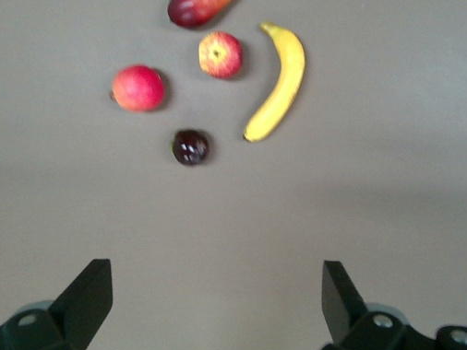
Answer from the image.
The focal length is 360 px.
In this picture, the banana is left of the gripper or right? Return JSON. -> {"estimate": "right"}
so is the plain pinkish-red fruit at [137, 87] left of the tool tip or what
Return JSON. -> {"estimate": true}
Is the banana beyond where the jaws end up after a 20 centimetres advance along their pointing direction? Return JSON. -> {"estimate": true}
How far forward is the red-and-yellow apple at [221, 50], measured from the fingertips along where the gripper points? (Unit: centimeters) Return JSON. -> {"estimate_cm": 38.1}
